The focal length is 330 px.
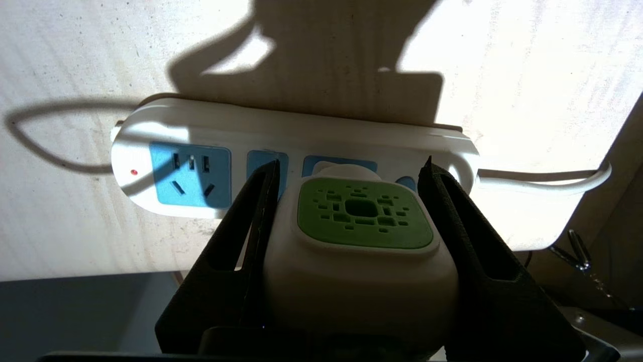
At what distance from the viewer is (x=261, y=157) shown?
137 millimetres

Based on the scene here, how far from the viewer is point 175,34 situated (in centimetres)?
11.6

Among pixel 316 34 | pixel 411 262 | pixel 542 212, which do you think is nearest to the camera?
pixel 411 262

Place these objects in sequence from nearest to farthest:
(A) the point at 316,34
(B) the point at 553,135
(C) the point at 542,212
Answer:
(A) the point at 316,34 → (B) the point at 553,135 → (C) the point at 542,212

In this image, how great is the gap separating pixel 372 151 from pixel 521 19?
74mm

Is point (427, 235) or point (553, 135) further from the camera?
point (553, 135)

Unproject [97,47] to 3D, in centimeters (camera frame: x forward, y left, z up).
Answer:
(11.5, 7.9, 4.8)

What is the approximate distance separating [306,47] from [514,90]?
0.09 meters

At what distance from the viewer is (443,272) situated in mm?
78

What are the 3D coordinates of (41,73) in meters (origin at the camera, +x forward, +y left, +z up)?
(0.120, 0.103, 0.041)

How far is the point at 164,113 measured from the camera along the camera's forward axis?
5.05 inches

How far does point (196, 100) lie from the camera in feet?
0.45

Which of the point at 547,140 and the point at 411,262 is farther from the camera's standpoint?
the point at 547,140

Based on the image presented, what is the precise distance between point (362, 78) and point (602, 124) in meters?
0.12

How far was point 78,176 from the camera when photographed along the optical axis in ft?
0.51

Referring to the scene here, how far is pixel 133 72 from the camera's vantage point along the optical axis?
0.12 meters

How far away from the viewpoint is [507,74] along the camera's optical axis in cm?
13.5

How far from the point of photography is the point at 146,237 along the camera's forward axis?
0.627ft

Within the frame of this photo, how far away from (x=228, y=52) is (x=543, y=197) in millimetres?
175

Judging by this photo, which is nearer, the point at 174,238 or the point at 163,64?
the point at 163,64

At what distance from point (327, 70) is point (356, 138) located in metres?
0.03

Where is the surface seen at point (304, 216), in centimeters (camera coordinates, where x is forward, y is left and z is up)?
(8.3, 0.4, -0.8)

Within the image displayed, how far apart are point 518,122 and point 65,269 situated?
279 mm
